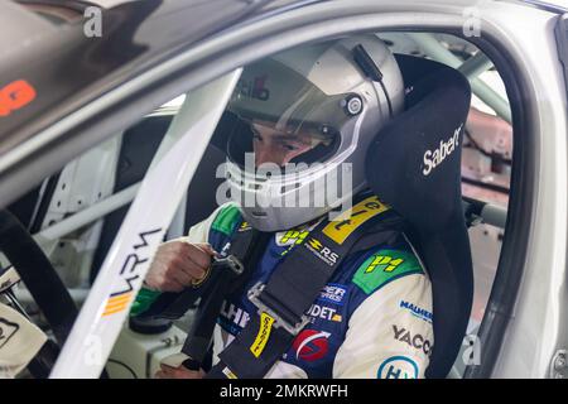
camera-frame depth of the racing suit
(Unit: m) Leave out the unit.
1.5

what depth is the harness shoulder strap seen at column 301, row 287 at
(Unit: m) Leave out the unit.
1.5

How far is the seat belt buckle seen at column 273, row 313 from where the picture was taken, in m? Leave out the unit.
1.5

